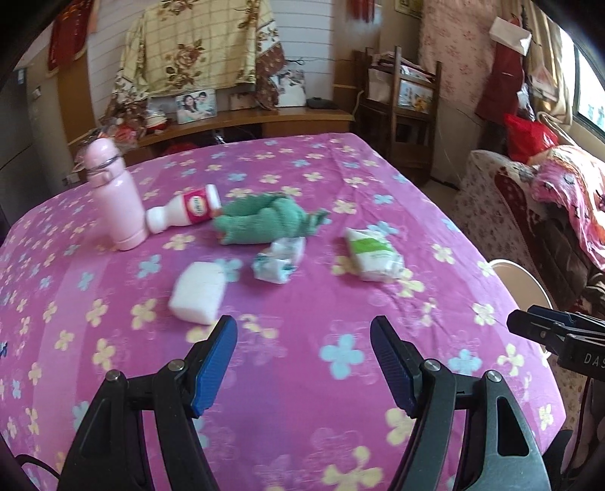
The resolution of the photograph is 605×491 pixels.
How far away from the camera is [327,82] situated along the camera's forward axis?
1266 mm

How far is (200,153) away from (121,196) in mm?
380

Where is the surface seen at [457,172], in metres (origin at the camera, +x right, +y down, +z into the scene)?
(1.103, -0.620, 1.295)

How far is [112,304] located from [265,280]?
200 millimetres

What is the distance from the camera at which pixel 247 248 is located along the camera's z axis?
0.280 metres

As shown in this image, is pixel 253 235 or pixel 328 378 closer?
pixel 328 378

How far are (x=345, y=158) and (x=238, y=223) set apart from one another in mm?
360

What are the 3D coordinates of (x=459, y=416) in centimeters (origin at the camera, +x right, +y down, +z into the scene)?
(14.1, 14.0, 13.5)

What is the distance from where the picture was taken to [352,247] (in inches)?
10.46

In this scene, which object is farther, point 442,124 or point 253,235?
point 442,124

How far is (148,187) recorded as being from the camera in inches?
16.50

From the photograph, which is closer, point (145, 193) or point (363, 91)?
point (145, 193)

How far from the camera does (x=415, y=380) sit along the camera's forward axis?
6.6 cm

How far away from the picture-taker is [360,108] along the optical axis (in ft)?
4.402

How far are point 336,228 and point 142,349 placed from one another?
0.911 feet

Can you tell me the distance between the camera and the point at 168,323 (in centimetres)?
20.2

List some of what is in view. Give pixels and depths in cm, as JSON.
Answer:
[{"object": "crumpled wrapper", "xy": [281, 261], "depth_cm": 22.6}, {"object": "white block", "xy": [197, 293], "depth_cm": 19.7}, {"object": "tissue pack", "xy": [374, 255], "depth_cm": 25.0}, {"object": "pink flask", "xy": [115, 196], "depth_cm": 22.1}, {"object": "small white bottle", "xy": [185, 213], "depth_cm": 28.7}, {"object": "green cloth", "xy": [265, 219], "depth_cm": 25.9}]

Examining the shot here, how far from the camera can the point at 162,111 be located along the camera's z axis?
3.432ft
